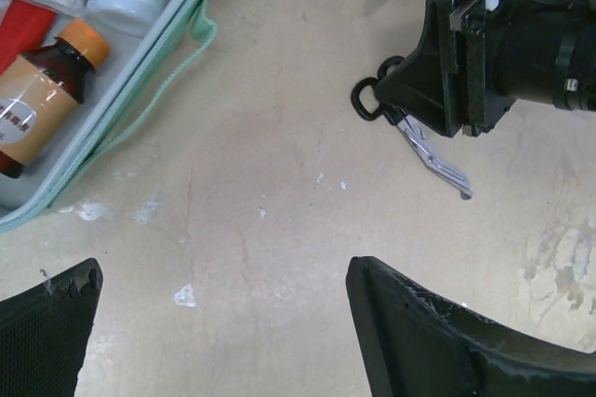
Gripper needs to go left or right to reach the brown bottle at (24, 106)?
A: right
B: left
B

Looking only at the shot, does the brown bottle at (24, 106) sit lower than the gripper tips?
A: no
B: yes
A

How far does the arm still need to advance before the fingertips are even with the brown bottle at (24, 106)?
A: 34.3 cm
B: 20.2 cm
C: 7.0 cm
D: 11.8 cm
D

